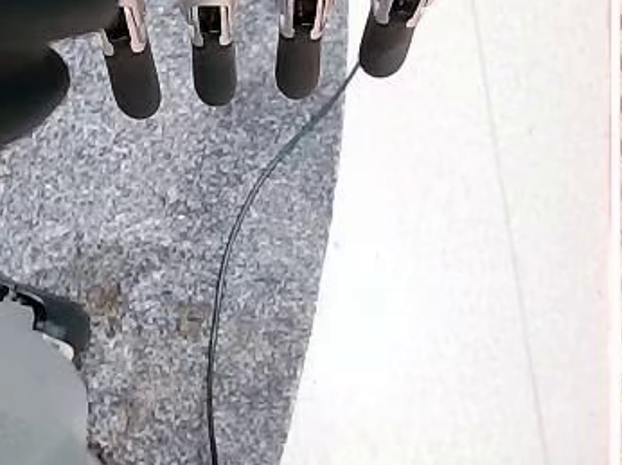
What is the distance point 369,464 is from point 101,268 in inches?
13.55

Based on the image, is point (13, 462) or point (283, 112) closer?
point (13, 462)

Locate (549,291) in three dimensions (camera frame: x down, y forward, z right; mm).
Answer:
(72, 741, 289)

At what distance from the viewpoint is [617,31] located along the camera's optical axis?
87.2 centimetres

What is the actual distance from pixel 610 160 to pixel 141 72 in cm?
80.2

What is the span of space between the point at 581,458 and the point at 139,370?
21.11 inches

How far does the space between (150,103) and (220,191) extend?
0.406 meters

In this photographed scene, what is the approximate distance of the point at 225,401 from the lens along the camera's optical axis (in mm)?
555

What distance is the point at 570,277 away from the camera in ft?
2.486

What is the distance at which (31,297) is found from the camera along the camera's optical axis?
0.444 metres

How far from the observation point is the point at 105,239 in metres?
0.518

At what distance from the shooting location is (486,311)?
27.54 inches

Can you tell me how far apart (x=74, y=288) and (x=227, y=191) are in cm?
17.8

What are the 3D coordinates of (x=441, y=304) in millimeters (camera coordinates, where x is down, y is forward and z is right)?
(82, 677, 148)

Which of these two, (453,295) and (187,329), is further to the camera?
(453,295)

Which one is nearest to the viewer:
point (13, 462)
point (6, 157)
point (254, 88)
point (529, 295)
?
point (13, 462)

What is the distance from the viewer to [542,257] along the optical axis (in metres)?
0.744

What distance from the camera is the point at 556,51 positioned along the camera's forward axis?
2.684 ft

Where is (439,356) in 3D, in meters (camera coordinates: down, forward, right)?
(0.139, 0.666, 0.143)

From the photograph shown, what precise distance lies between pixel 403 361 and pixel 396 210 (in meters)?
0.169

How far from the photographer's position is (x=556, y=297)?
2.442 feet

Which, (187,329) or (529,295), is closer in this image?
(187,329)

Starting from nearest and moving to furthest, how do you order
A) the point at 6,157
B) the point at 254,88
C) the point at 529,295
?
the point at 6,157 < the point at 254,88 < the point at 529,295
